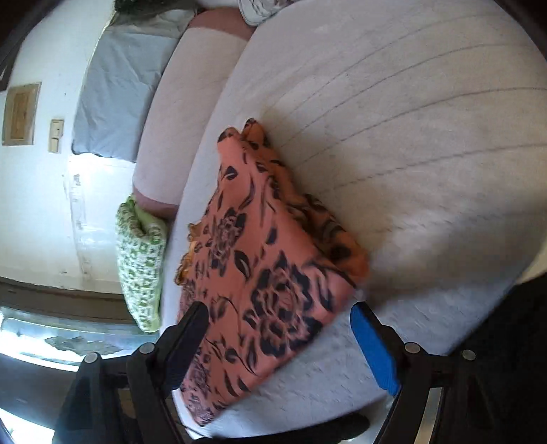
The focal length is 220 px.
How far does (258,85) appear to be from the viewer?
0.962ft

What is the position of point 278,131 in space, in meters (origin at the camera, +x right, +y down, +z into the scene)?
(0.005, -0.095, 0.218)

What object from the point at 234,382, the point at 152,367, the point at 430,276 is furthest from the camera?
the point at 234,382

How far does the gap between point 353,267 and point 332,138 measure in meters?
0.10

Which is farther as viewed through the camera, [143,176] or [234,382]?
[143,176]

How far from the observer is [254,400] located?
0.607ft

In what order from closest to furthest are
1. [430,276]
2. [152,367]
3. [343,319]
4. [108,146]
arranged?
[152,367]
[430,276]
[343,319]
[108,146]

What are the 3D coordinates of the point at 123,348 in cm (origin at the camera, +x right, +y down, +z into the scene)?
(-93.7, 74.9, 94.4)

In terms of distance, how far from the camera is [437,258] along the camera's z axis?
8.5 centimetres

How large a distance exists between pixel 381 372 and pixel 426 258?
0.06 m

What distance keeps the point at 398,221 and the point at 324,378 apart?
12.1 cm

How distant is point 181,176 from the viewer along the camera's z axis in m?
0.68

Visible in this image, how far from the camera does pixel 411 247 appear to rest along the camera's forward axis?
9.8 cm

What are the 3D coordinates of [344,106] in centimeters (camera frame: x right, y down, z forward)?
(5.4, -9.2, 14.8)

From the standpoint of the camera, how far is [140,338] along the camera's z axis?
1.04 meters

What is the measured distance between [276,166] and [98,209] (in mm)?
1176

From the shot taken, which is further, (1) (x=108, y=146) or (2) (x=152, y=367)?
(1) (x=108, y=146)

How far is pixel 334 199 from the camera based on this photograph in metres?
0.14

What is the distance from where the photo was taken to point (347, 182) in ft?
0.45

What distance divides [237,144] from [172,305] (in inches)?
21.26

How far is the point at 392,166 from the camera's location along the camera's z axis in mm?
112

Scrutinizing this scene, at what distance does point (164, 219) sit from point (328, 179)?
76.2 centimetres

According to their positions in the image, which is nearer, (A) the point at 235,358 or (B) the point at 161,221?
(A) the point at 235,358
